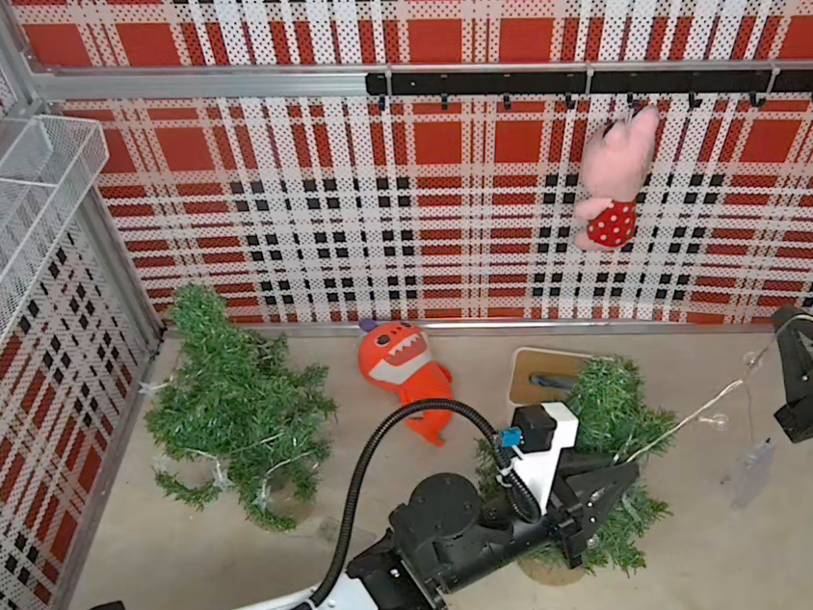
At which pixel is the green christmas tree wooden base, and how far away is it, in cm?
(228, 379), 76.8 cm
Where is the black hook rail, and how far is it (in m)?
(754, 81), 0.900 m
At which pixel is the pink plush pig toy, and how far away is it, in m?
(616, 162), 0.925 m
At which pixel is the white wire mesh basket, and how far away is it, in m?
(42, 185), 0.791 m
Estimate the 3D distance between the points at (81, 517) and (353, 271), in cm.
57.1
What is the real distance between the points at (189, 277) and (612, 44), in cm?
75.8
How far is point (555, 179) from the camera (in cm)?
106.9
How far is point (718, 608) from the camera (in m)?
0.919
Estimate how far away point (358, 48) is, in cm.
90.2
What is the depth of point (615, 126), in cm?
91.0
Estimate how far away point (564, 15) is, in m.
0.872
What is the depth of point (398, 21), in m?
0.875
